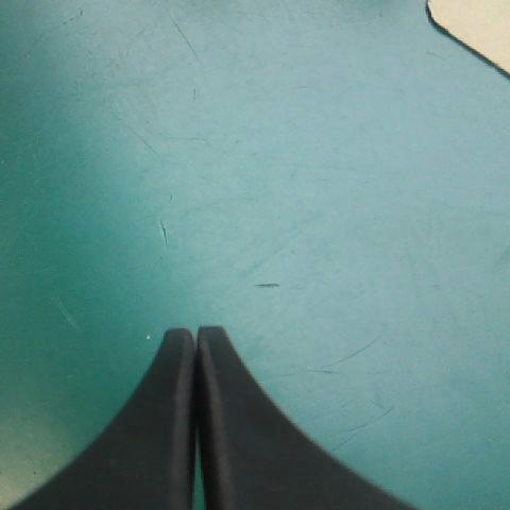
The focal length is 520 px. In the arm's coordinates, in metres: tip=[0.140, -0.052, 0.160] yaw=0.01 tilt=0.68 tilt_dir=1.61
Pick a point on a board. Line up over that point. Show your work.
Board: pixel (493, 32)
Spot straight below the gripper: (203, 380)
Error right in the image: about 0.140 m
Error up in the image: about 0.153 m
Image right, in the arm's axes = (cos(yaw), sin(yaw)) = (cos(0.01), sin(0.01)) = (1.000, 0.010)
Image up, in the arm's axes = (-sin(yaw), cos(yaw)) = (-0.010, 1.000)
Move = error right * image right + error up * image up = 0.140 * (1.000, 0.010) + 0.153 * (-0.010, 1.000) = (0.138, 0.154) m
Target = tip + move = (0.140, -0.052) + (0.138, 0.154) = (0.278, 0.102) m
Length of the move = sqrt(0.138^2 + 0.154^2) = 0.207 m
Lined up already (within 0.02 m)? 0.207 >= 0.02, so no
